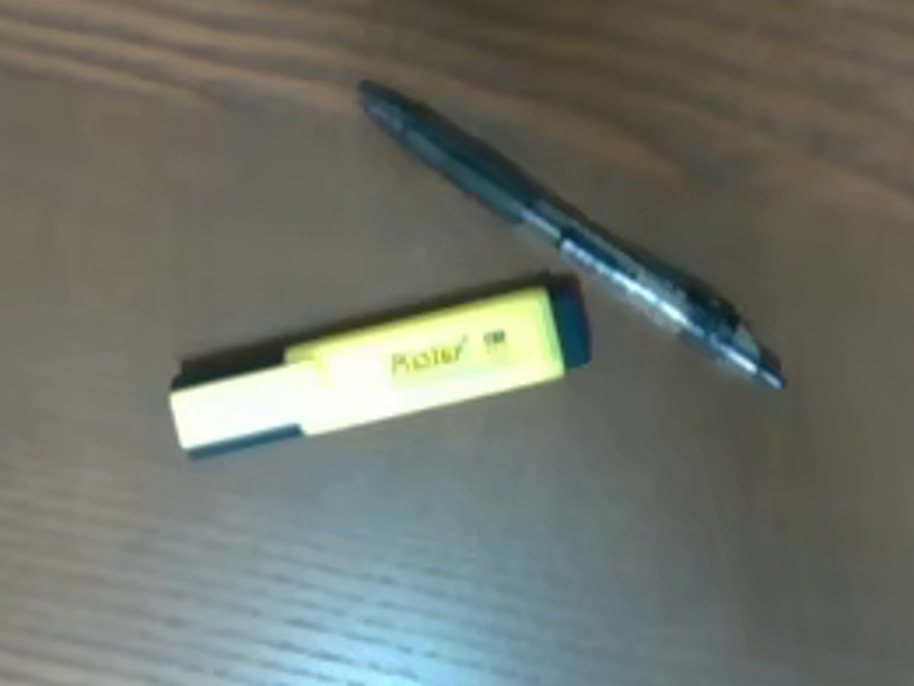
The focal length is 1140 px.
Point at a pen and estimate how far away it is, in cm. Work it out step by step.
Pixel: (449, 148)
Edge pixels: (357, 89), (778, 367)
Apparent span = √((778 - 357)² + (367 - 89)²) = 505 px
Real span ≈ 14.4 cm
Depth = focal length × real span / apparent span = 1140 × 14.4 / 505 = 32.5 cm
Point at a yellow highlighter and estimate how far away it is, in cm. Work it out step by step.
Pixel: (488, 344)
Edge pixels: (177, 421), (582, 322)
Apparent span = √((582 - 177)² + (421 - 322)²) = 417 px
Real span ≈ 11.5 cm
Depth = focal length × real span / apparent span = 1140 × 11.5 / 417 = 31.4 cm
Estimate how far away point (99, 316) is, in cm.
32.8
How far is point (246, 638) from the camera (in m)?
0.333
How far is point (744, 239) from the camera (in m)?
0.328
